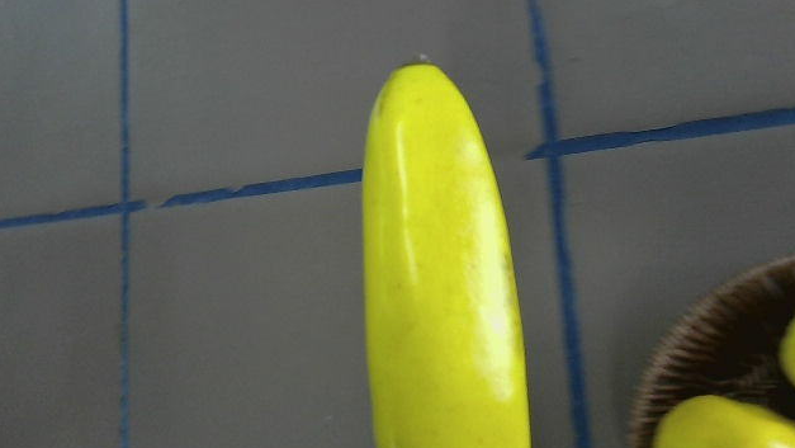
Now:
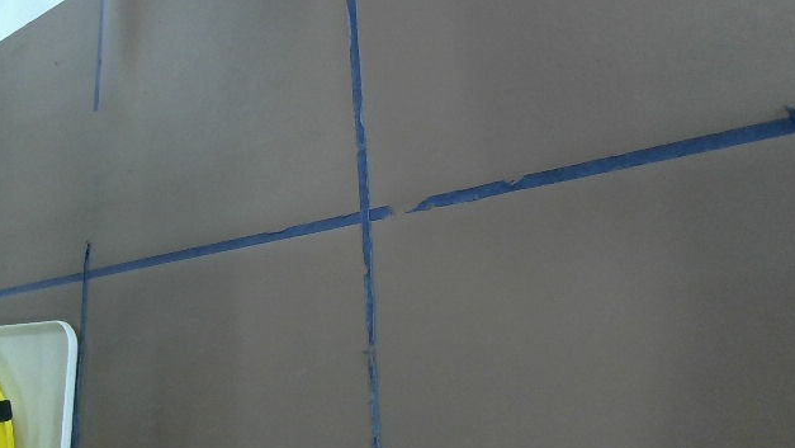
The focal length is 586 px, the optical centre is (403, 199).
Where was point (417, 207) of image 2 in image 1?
[165, 203]
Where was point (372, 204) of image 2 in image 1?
[130, 198]
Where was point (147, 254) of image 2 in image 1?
out of view
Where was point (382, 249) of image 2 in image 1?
[136, 237]
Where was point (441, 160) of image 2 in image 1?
[186, 164]
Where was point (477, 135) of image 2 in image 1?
[213, 145]
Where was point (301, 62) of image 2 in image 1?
[83, 57]
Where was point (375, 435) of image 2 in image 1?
[122, 395]
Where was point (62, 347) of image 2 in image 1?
out of view
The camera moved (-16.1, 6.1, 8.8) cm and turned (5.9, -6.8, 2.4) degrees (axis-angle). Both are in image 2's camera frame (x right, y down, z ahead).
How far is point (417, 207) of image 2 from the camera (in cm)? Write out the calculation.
Match in image 1: (165, 203)
Lens distortion: small
With the camera's turn undone = (165, 203) rotated by (-5.9, 6.8, -2.4) degrees = (243, 271)
Shift in x = 243 - 417 = -174 px
Pixels from centre = 243 - 403 = -160 px
Depth = (focal length * move right - pixels from centre * move ahead) / shift = (586 * (-16.1) - (-160) * 8.8) / (-174) = (-9434.6 - (-1408)) / (-174) = -8026.6 / (-174) = 46.1 cm
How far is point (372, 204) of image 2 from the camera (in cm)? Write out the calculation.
Match in image 1: (130, 198)
Lens distortion: small
With the camera's turn undone = (130, 198) rotated by (-5.9, 6.8, -2.4) degrees = (211, 267)
Shift in x = 211 - 372 = -161 px
Pixels from centre = 211 - 403 = -192 px
Depth = (focal length * move right - pixels from centre * move ahead) / shift = (586 * (-16.1) - (-192) * 8.8) / (-161) = (-9434.6 - (-1689.6)) / (-161) = -7745 / (-161) = 48.1 cm
